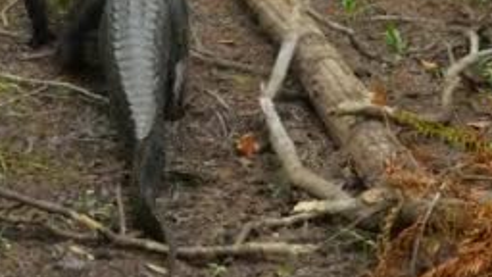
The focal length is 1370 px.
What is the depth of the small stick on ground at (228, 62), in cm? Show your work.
Edges: (190, 53), (266, 74)
Actual span ~ 27.0 cm
Span in pixels = sqrt((266 - 190)**2 + (74 - 53)**2) = 79 px
Distance = focal length * actual span / span in pixels = 1370 * 27.0 / 79 = 468.2 cm
